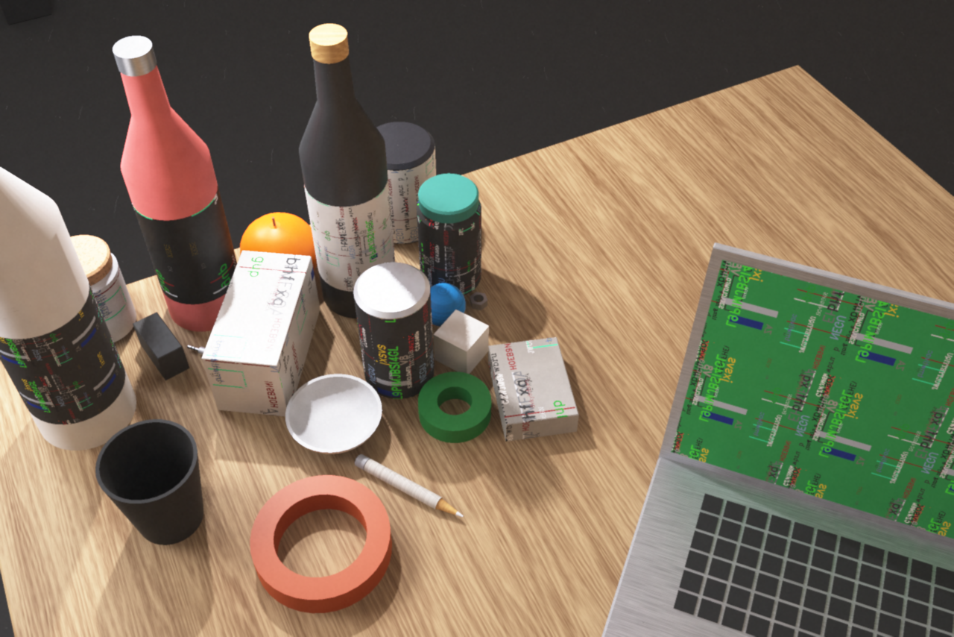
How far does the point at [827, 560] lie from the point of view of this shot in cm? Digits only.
83.8
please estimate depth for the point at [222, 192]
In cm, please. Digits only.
228.2
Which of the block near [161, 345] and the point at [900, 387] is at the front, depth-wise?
point at [900, 387]
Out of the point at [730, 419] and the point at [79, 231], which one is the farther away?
point at [79, 231]
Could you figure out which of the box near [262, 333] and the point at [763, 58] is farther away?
point at [763, 58]
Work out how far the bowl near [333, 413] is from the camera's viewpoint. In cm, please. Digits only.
94.5
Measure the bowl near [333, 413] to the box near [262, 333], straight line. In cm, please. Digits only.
9.9
